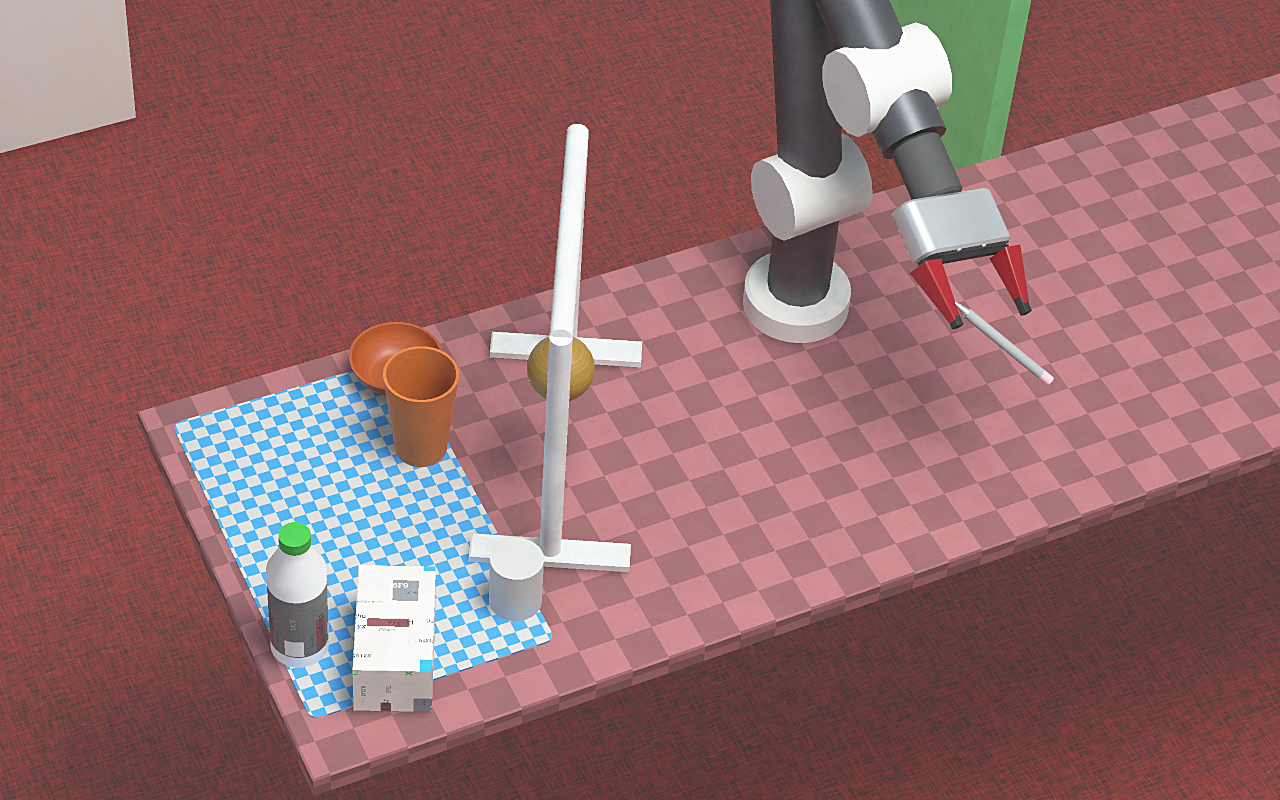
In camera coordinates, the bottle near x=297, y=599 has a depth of nine feet.
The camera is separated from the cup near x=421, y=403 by ten feet.
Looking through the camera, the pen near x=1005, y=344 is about nine feet away.
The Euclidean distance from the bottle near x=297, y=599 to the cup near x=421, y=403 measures one foot.
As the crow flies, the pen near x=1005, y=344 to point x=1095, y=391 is one foot.
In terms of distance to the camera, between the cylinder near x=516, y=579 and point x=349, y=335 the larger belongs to point x=349, y=335.
